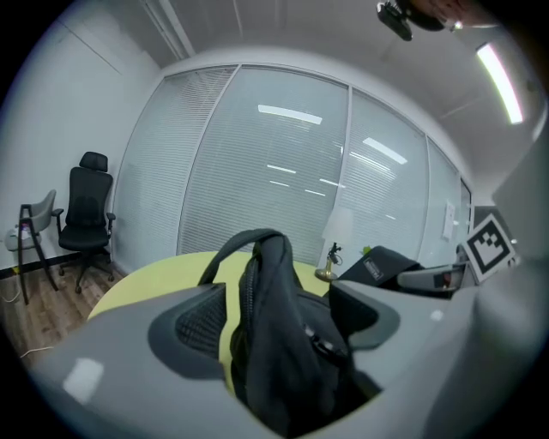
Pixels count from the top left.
**Question:** depth of the surface at (x=243, y=212)
Use m. Roughly is fine.
**Answer:** 0.85

**Question:** From the camera, how far is the surface at (x=179, y=199) in m? Roughly is fine.
**Answer:** 0.85

**Question:** Range to the surface at (x=232, y=299) in m? Roughly is fine.
**Answer:** 0.34

**Question:** Calculate the distance from the surface at (x=383, y=208) to the surface at (x=243, y=212). Use m. Roughly is fine.
**Answer:** 1.08

**Question:** So how far away from us is the surface at (x=214, y=113) in this picture in m? Roughly is fine.
**Answer:** 0.83

**Question:** Compute the depth of the surface at (x=283, y=147) in camera coordinates. Use m. Roughly is fine.
**Answer:** 0.84

**Question:** How far away from the viewer does the surface at (x=383, y=208) sit in m? Roughly is fine.
**Answer:** 0.87

